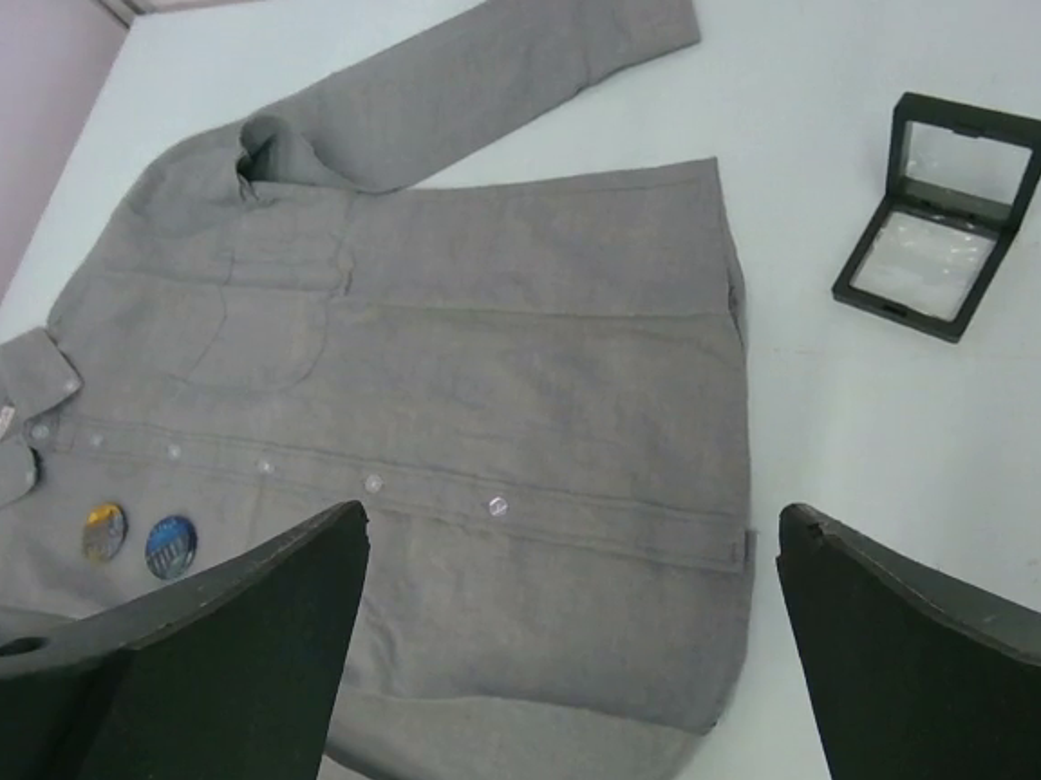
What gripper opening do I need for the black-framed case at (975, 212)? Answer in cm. 7 cm
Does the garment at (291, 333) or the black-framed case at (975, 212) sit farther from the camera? The garment
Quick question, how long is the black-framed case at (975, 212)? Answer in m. 0.10 m
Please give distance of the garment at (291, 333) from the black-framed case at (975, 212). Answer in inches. 17 in
